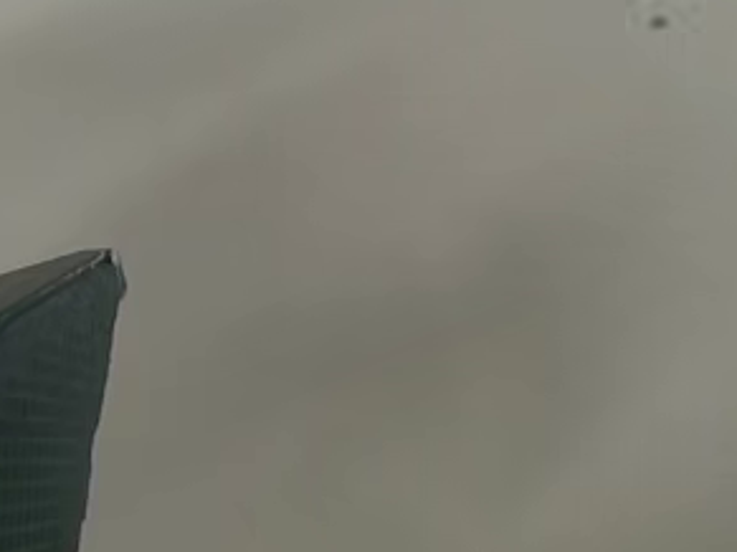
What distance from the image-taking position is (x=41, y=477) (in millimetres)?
80

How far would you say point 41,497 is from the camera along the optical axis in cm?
7.9

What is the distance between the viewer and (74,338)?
0.292 ft

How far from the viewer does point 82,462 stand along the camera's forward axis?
0.090m

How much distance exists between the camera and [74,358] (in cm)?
8.9

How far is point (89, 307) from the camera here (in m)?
0.093

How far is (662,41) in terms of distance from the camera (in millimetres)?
219
